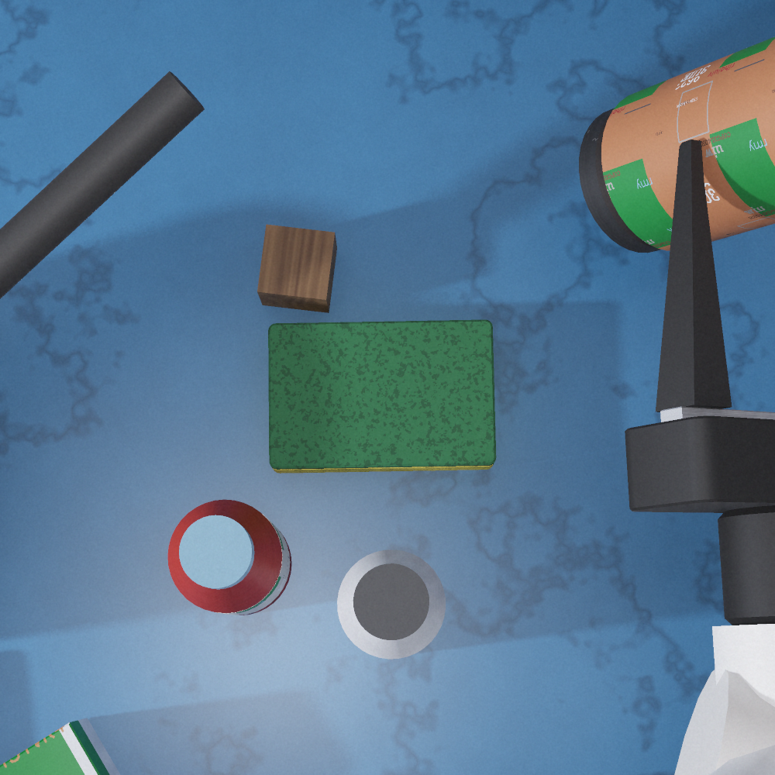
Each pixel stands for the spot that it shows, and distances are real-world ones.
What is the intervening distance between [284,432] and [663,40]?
275 mm

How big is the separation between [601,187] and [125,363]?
0.25 m

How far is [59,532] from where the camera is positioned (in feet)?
2.70

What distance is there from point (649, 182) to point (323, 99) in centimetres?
19.7

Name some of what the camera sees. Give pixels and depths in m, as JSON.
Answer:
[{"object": "block", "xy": [297, 268], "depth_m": 0.808}, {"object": "jar", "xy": [654, 135], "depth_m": 0.726}]

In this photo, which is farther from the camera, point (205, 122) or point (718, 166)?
point (205, 122)

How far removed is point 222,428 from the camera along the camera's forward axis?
830 mm

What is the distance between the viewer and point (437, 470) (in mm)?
822

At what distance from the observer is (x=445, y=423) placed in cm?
80.4

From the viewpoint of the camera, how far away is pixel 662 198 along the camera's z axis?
0.73 meters

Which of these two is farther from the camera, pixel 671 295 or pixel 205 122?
pixel 205 122

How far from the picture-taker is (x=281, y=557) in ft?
2.45

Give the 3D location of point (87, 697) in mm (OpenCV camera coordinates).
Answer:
(-142, 147, 812)

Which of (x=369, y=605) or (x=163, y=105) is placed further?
(x=163, y=105)

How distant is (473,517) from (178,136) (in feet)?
0.78

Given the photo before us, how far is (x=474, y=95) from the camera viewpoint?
854 mm

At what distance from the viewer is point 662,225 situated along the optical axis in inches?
29.28

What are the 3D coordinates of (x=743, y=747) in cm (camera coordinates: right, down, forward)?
(13.5, 13.7, 65.2)
